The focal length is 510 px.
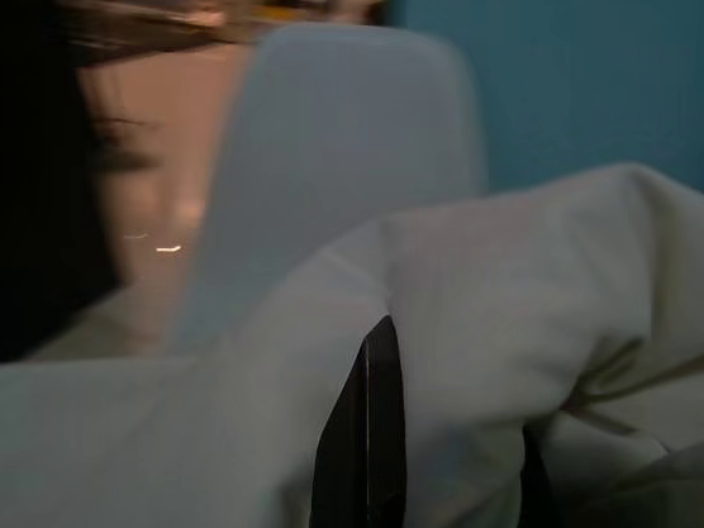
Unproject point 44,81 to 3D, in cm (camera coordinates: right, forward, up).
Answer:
(-53.4, 91.0, 31.8)

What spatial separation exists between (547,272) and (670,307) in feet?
0.093

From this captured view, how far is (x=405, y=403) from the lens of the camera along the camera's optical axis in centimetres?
6.8

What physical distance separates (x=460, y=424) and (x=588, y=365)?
27 millimetres

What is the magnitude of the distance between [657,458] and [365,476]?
0.172ft

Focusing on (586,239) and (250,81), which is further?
(250,81)

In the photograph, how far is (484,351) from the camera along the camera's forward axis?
6.7 centimetres

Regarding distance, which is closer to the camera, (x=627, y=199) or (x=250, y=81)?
(x=627, y=199)

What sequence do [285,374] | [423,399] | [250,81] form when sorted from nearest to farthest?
[423,399]
[285,374]
[250,81]

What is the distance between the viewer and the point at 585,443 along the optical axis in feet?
0.281

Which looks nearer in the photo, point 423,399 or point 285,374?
point 423,399

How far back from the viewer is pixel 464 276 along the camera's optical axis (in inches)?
3.01

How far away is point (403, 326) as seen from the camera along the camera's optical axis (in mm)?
77

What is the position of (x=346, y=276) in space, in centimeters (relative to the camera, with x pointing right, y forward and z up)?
(-0.1, 11.9, -0.3)

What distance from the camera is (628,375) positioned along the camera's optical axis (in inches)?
3.49

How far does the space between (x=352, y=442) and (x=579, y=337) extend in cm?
3.5

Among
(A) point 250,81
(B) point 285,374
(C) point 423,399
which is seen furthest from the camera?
(A) point 250,81

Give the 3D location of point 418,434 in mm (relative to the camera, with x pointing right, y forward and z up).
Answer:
(9, 66, -22)

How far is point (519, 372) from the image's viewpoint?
0.229ft

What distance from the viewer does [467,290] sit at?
74 millimetres

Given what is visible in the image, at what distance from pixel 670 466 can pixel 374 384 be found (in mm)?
51

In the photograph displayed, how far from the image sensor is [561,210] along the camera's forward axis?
7.9 cm
